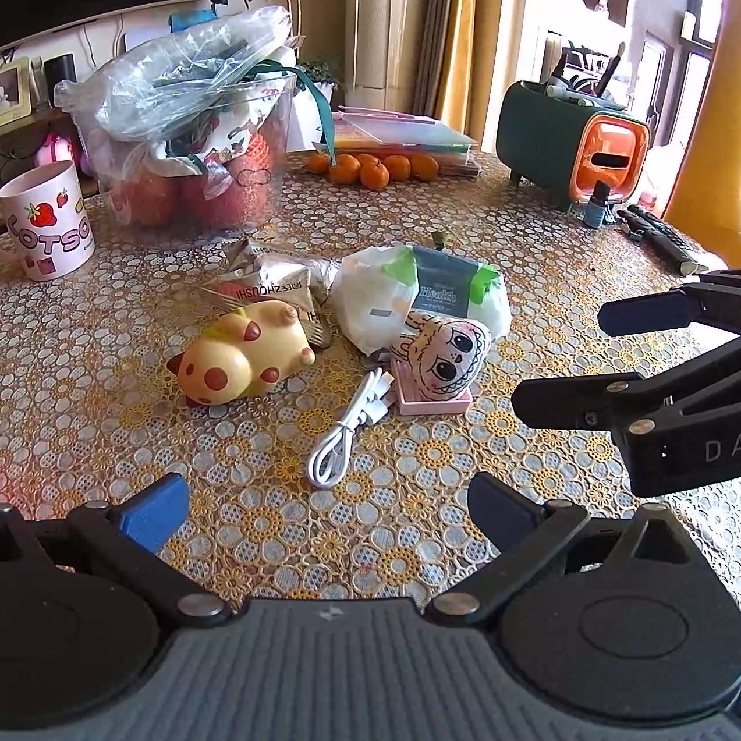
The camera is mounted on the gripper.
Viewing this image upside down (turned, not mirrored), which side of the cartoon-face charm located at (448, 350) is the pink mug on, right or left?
Right.
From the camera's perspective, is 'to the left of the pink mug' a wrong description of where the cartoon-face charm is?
Yes.
